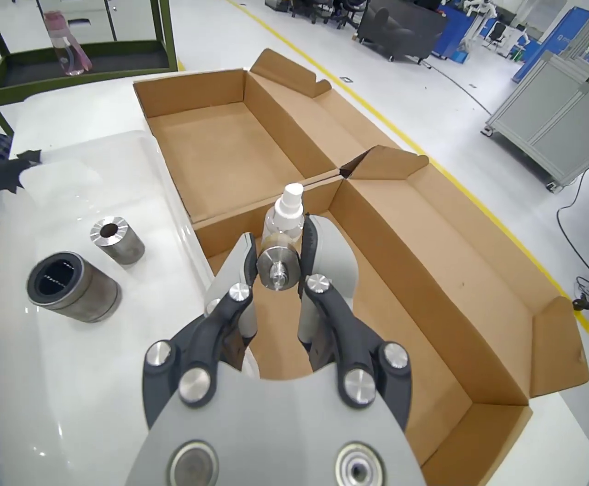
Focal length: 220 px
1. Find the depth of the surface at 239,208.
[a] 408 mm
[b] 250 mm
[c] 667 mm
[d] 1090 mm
[b]
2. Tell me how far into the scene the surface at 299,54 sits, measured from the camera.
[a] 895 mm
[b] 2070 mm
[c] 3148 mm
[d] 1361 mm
[b]
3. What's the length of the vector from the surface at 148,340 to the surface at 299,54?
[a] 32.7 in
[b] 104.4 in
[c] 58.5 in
[b]
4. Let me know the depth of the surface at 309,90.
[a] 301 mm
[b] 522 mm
[b]
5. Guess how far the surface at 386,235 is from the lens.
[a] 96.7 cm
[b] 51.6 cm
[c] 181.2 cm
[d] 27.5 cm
[d]
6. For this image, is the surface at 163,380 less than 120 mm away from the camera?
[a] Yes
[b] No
[a]
